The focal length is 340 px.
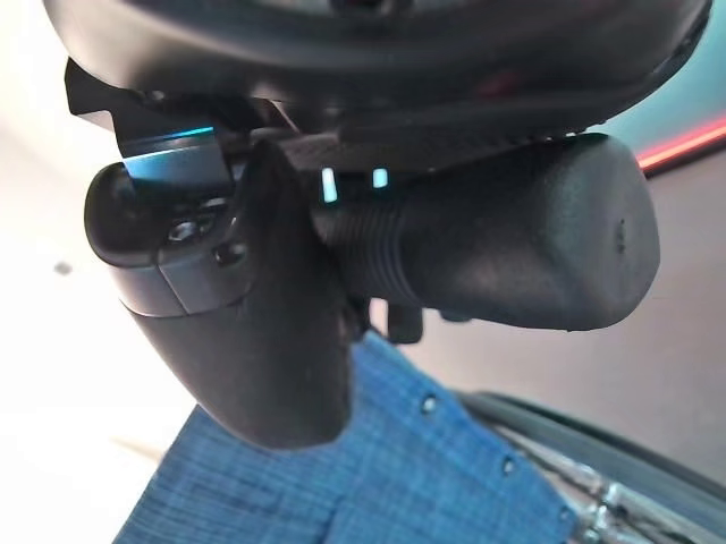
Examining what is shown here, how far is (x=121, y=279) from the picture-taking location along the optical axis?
0.066 metres

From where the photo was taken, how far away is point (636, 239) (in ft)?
0.271

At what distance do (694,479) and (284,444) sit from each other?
0.845 feet

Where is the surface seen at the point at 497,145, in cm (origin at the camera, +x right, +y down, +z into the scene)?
(2.9, -2.9, 7.4)

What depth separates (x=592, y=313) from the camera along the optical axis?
0.077 meters

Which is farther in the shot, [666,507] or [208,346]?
[666,507]

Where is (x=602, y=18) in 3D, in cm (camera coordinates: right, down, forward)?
(3.8, -4.1, 5.3)

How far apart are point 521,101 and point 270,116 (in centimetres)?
4.8

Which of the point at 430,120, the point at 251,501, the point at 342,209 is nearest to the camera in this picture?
the point at 430,120

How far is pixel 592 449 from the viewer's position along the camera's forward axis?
0.761 feet

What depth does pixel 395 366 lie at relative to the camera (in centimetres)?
19.5

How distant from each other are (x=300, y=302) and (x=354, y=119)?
0.041 meters

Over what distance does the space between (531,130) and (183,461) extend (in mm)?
147

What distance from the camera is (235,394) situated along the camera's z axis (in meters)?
0.079

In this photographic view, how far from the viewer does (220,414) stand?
0.083 m

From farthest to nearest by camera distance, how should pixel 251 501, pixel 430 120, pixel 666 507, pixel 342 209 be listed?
pixel 666 507 > pixel 251 501 > pixel 342 209 > pixel 430 120

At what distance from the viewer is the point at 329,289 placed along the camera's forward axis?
0.089 m

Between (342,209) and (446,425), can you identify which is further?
(446,425)

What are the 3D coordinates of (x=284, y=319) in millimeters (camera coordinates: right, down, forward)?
(-18, 9, 77)

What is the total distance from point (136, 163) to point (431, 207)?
6.4 cm

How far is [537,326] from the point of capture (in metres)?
0.084

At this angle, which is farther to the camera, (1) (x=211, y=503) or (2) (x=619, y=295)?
(1) (x=211, y=503)

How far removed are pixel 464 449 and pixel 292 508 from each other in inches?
4.67
